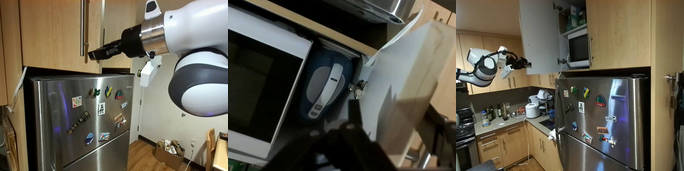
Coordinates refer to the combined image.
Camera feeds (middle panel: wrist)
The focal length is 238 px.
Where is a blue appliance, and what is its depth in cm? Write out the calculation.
Position in the image: (327, 88)
Opposite edges: (311, 122), (336, 51)
Apparent size = sqrt((336 - 311)**2 + (122 - 51)**2) = 75 px
Actual size ~ 20.9 cm
Distance from the camera = focal length * actual size / apparent size = 238 * 20.9 / 75 = 66.3 cm
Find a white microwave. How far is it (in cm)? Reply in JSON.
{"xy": [232, 69], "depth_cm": 49.0}
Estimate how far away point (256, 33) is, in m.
0.48
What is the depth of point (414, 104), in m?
0.15
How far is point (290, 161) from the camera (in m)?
0.10
